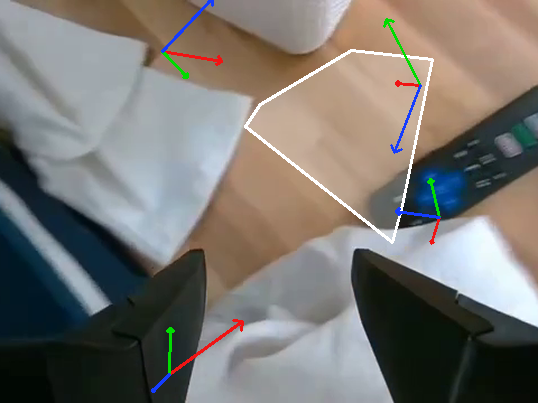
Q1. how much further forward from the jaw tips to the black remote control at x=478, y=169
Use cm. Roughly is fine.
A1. 12 centimetres.

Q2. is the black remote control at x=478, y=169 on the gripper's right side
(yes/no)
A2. Yes.

